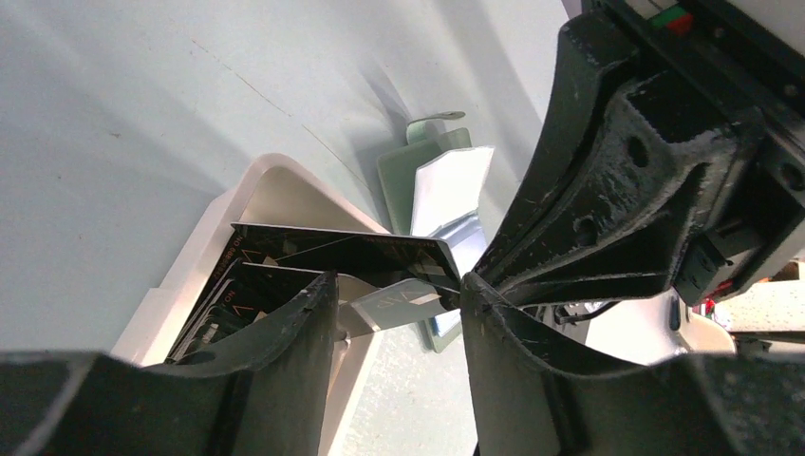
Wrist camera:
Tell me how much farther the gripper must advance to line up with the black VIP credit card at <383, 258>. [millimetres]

7 millimetres.

